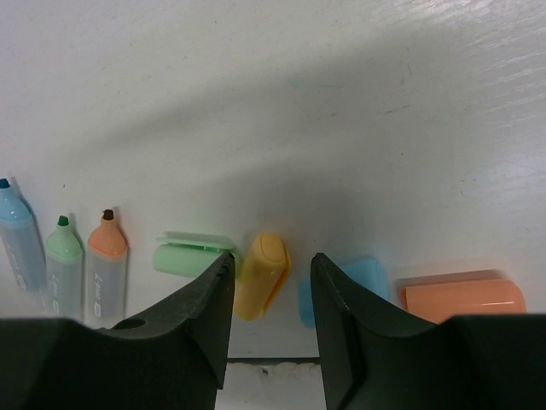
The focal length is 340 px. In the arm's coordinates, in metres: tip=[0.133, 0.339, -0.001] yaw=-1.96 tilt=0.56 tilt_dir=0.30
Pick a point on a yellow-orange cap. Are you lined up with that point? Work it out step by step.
Yellow-orange cap: pixel (262, 275)
Spot straight below the gripper: (272, 260)
Error right in the image ≈ -0.004 m
Error up in the image ≈ -0.008 m
Image right, in the arm's axes = (cos(yaw), sin(yaw)) = (cos(-1.96), sin(-1.96)) = (-0.379, -0.925)
Image up, in the arm's axes = (-sin(yaw), cos(yaw)) = (0.925, -0.379)
Move = error right × image right + error up × image up = -0.004 × (-0.379, -0.925) + (-0.008) × (0.925, -0.379) = (-0.006, 0.007) m
Goal = tip + move = (0.133, 0.339) + (-0.006, 0.007) = (0.127, 0.346) m
Distance to move = √((-0.006)² + 0.007²) = 0.009 m
Lined up (within 0.02 m)? 0.009 < 0.02, so yes
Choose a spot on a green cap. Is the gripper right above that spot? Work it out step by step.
Green cap: pixel (189, 256)
Spot straight below the gripper: (272, 260)
Error right in the image ≈ -0.043 m
Error up in the image ≈ -0.007 m
Image right, in the arm's axes = (cos(yaw), sin(yaw)) = (cos(-1.96), sin(-1.96)) = (-0.379, -0.925)
Image up, in the arm's axes = (-sin(yaw), cos(yaw)) = (0.925, -0.379)
Move = error right × image right + error up × image up = -0.043 × (-0.379, -0.925) + (-0.007) × (0.925, -0.379) = (0.010, 0.042) m
Goal = tip + move = (0.133, 0.339) + (0.010, 0.042) = (0.143, 0.381) m
Distance to move = √(0.010² + 0.042²) = 0.043 m
Lined up (within 0.02 m)? 0.043 ≥ 0.02, so no
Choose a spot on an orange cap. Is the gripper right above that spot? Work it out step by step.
Orange cap: pixel (461, 299)
Spot straight below the gripper: (272, 260)
Error right in the image ≈ 0.076 m
Error up in the image ≈ -0.002 m
Image right, in the arm's axes = (cos(yaw), sin(yaw)) = (cos(-1.96), sin(-1.96)) = (-0.379, -0.925)
Image up, in the arm's axes = (-sin(yaw), cos(yaw)) = (0.925, -0.379)
Move = error right × image right + error up × image up = 0.076 × (-0.379, -0.925) + (-0.002) × (0.925, -0.379) = (-0.031, -0.070) m
Goal = tip + move = (0.133, 0.339) + (-0.031, -0.070) = (0.102, 0.269) m
Distance to move = √((-0.031)² + (-0.070)²) = 0.077 m
Lined up (within 0.02 m)? 0.077 ≥ 0.02, so no
